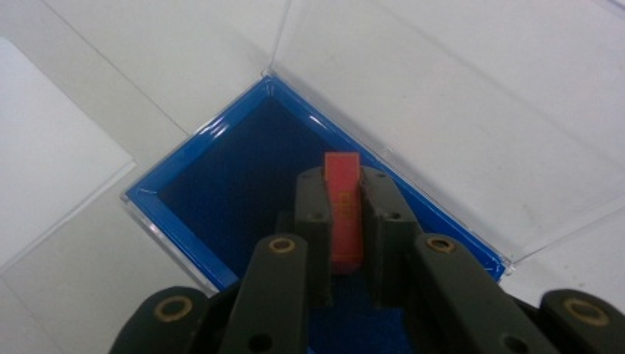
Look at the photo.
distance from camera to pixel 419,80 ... 17.8 cm
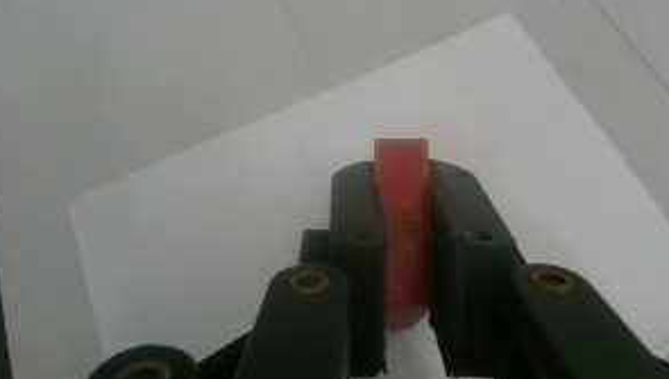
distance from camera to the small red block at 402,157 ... 10.4 cm
